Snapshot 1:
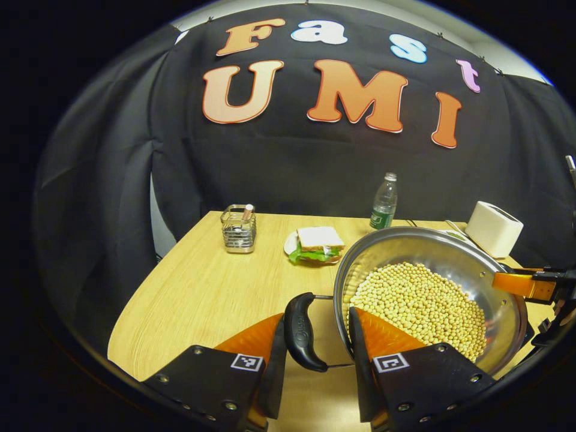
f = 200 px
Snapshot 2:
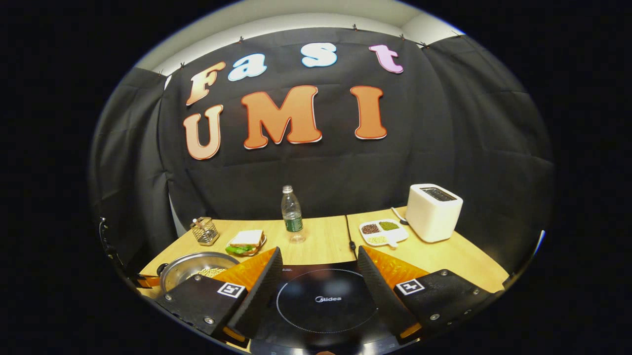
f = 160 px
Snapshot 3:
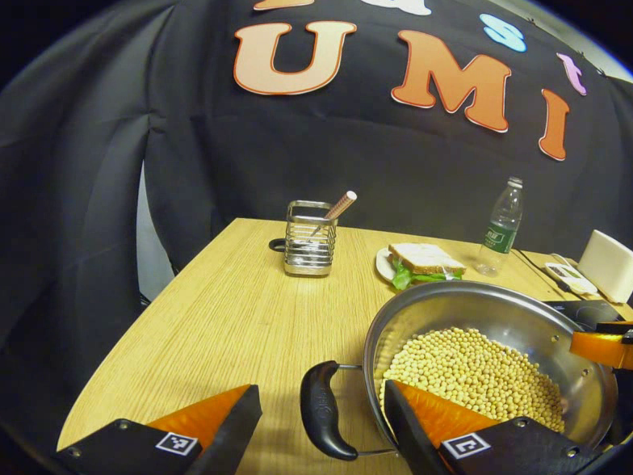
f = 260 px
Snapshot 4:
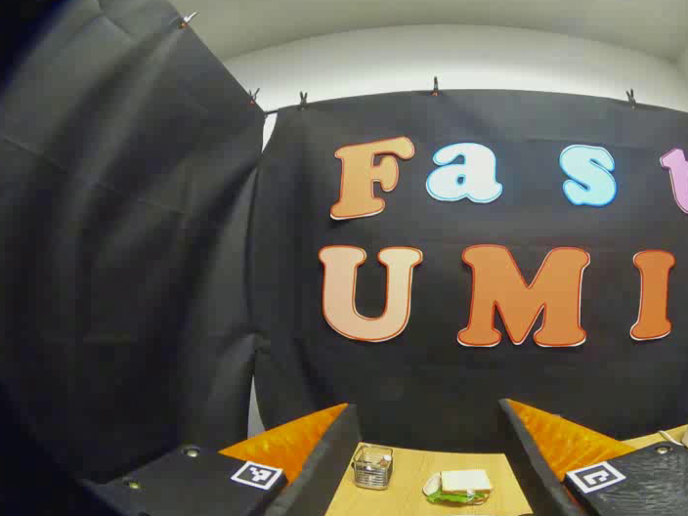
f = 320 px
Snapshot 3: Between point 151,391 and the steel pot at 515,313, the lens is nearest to point 151,391.
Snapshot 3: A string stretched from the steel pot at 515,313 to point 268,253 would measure 14.9 inches.
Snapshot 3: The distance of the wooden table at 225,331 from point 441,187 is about 25.0 inches.
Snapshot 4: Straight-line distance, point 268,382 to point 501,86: 60.9 inches.
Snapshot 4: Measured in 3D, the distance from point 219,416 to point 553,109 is 63.3 inches.
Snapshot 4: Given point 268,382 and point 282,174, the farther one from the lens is point 282,174.
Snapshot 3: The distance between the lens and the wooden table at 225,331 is 9.3 inches.
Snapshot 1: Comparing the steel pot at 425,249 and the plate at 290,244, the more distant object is the plate.
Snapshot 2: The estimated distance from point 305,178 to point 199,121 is 27.9 inches.
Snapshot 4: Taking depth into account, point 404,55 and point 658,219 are 55.7 inches apart.
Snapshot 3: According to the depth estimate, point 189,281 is 12.3 inches from the camera.
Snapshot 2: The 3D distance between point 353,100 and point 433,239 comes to 28.3 inches.
